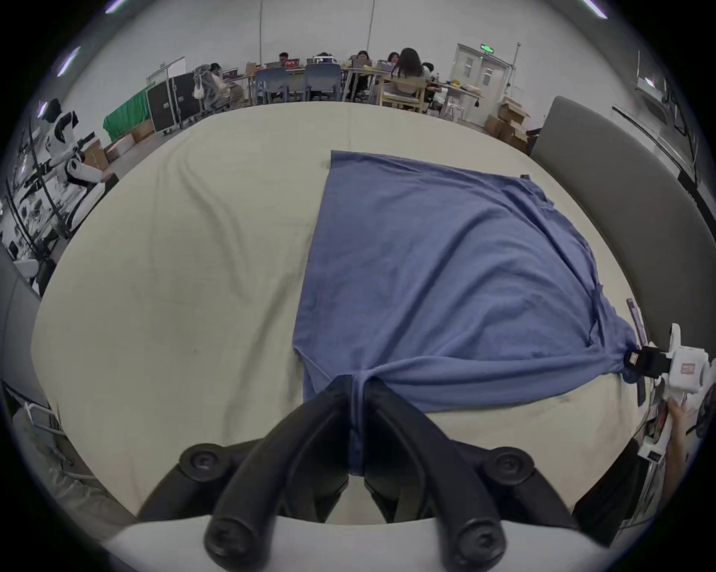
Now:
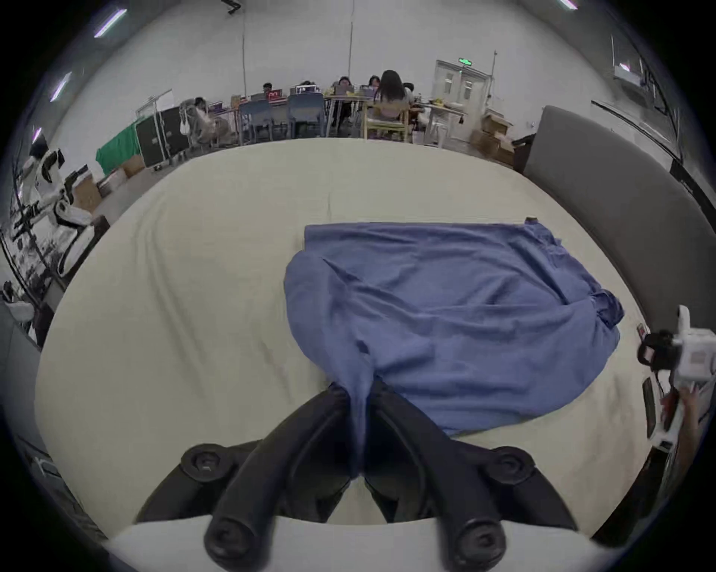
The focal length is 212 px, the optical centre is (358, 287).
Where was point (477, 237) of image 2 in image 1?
[474, 179]
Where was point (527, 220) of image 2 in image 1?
[521, 176]
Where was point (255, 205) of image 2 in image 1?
[284, 141]
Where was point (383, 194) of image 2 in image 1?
[395, 143]
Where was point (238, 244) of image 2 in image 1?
[271, 162]
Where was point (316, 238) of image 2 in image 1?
[340, 159]
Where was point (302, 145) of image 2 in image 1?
[320, 106]
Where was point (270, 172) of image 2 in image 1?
[294, 122]
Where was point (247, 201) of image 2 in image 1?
[276, 139]
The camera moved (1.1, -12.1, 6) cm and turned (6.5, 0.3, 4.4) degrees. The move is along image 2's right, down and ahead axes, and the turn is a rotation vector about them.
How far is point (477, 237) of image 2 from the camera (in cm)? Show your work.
Match in image 1: (474, 179)
Lens distortion: too large to triangulate
Depth by eye ~ 35.7 cm
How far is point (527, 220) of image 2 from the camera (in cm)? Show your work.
Match in image 1: (521, 176)
Lens distortion: too large to triangulate
Depth by eye ~ 37.2 cm
